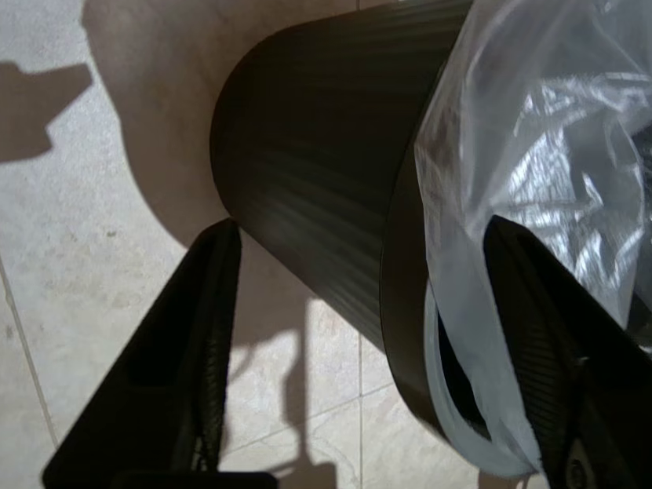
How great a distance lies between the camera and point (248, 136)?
33.3 cm

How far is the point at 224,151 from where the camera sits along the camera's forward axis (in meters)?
0.377

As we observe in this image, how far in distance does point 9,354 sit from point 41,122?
17.4 centimetres

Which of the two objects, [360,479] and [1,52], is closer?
[1,52]

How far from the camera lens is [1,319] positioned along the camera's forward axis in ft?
1.183

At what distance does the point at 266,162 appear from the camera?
304mm

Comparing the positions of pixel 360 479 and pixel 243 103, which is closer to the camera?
pixel 243 103

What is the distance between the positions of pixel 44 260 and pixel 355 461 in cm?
43.7

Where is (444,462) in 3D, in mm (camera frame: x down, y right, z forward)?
(319, 169, 734)

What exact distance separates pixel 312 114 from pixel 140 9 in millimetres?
188

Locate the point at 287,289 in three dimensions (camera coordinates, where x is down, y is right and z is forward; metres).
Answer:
(0.044, -0.041, 0.495)

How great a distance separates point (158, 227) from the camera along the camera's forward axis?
16.05 inches

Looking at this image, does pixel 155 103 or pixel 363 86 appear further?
pixel 155 103

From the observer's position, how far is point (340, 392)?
573 mm

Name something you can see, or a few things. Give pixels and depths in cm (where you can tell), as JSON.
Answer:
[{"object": "bag", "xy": [537, 127]}, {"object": "bin", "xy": [316, 152], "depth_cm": 24.7}]

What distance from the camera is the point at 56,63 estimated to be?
33.9 centimetres

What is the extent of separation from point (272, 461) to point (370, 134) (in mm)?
449

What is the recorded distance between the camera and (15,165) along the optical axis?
34.1cm
